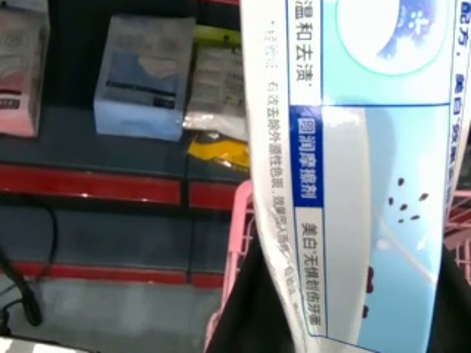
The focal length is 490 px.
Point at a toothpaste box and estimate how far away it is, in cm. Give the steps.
Position in the image: (146, 56)
Edge pixels: (101, 71), (186, 80)
Apparent size = √((186 - 101)² + (80 - 71)²) = 85 px
Physical size ≈ 10.9 cm
Distance = focal length × physical size / apparent size = 490 × 10.9 / 85 = 62.8 cm
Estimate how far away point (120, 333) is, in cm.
107.8
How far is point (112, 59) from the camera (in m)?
0.638
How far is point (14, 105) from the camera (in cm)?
61.1
